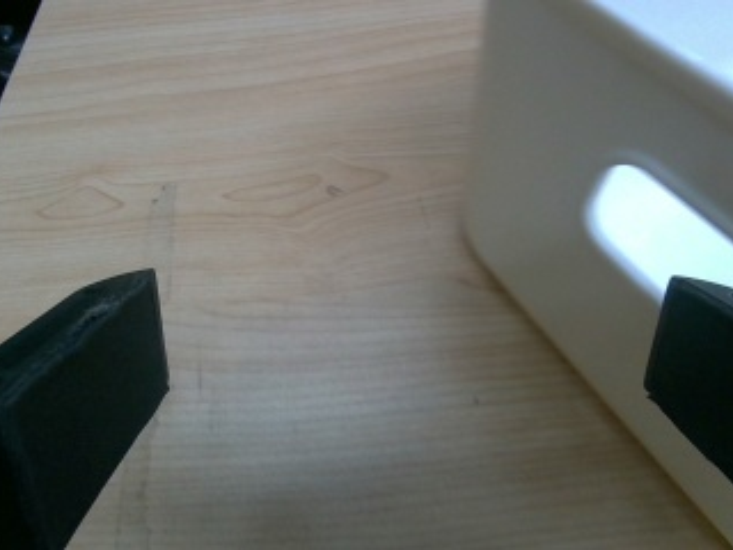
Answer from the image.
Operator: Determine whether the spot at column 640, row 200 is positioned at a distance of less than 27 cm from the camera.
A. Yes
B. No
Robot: A.
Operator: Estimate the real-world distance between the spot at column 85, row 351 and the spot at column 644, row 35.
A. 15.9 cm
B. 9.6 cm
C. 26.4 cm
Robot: B.
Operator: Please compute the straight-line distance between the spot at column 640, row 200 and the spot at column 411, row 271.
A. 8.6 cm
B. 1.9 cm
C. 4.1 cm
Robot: A.
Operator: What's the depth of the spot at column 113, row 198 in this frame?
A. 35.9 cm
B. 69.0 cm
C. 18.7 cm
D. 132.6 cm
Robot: C.
